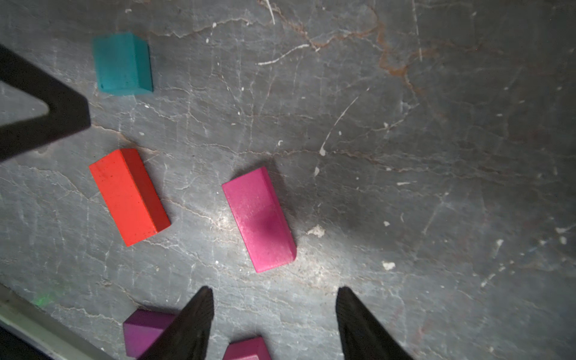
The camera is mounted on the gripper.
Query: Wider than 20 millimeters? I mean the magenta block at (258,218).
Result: Yes.
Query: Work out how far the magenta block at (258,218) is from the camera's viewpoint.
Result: About 12.9 centimeters.
